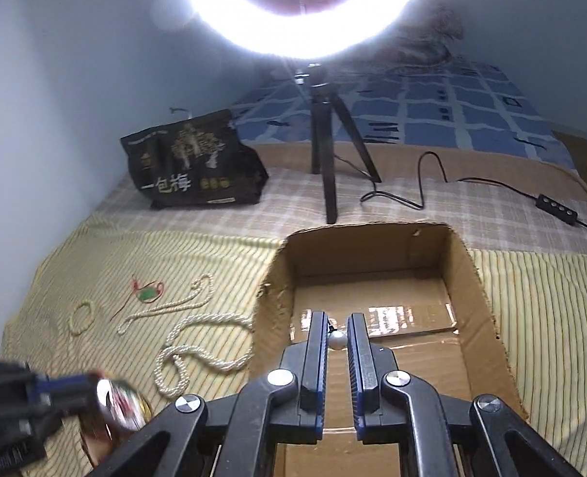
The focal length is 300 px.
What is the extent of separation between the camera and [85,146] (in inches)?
20.95

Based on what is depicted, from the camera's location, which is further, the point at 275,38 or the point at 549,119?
the point at 549,119

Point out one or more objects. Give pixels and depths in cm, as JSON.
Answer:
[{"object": "box", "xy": [368, 254], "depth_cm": 29.0}, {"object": "black tripod", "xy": [325, 157], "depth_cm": 36.9}]

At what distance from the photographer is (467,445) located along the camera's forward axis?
0.055 meters

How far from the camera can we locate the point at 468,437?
0.056 meters

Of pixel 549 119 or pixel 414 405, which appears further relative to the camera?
pixel 549 119

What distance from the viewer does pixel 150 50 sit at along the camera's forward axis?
617 mm

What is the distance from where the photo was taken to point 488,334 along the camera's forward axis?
0.178 meters

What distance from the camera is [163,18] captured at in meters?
0.610

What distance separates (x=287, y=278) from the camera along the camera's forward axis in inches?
11.44

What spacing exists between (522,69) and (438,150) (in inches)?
48.75

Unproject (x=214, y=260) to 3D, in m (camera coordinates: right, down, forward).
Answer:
(-0.103, 0.028, 0.376)

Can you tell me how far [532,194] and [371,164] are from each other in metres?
0.261

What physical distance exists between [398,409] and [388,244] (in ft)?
0.738

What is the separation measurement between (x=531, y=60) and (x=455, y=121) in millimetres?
1066

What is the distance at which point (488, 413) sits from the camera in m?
0.056

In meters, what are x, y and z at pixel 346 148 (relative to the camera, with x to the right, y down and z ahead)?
(0.095, -0.166, 0.525)
